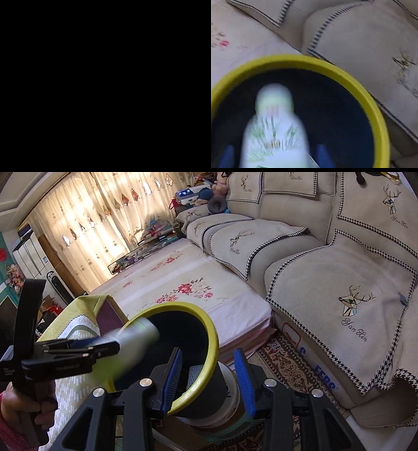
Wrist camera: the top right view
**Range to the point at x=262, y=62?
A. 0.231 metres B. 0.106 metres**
A

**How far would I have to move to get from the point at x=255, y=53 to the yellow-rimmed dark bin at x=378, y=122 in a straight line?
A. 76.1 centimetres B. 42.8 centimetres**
A

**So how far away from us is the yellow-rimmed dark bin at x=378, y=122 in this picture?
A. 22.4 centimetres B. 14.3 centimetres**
A

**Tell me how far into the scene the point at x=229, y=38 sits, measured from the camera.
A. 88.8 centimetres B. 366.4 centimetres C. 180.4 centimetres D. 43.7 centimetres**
A

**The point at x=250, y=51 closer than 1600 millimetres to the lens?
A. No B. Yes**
B

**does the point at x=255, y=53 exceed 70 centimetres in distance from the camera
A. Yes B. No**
A

